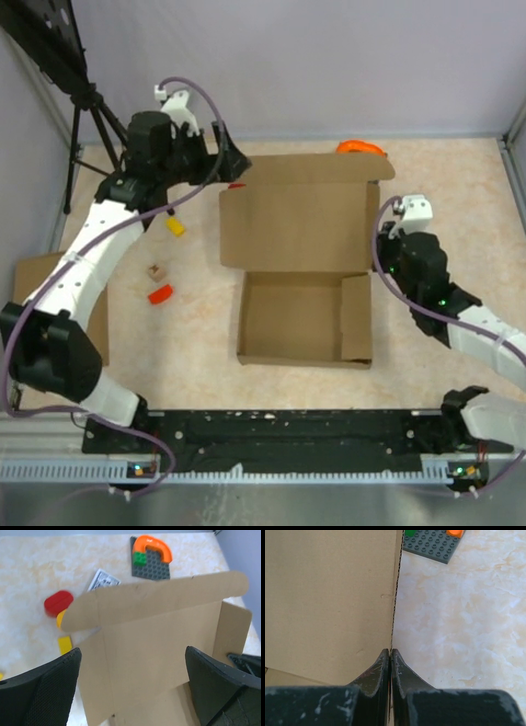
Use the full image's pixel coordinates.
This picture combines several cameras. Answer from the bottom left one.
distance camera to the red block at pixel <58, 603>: 0.369 m
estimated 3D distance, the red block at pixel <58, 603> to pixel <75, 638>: 0.084 m
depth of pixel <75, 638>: 0.397 m
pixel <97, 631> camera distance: 0.262 m
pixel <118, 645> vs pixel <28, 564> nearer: pixel <118, 645>
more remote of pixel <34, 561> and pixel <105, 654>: pixel <34, 561>
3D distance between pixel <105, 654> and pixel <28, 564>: 0.287 m
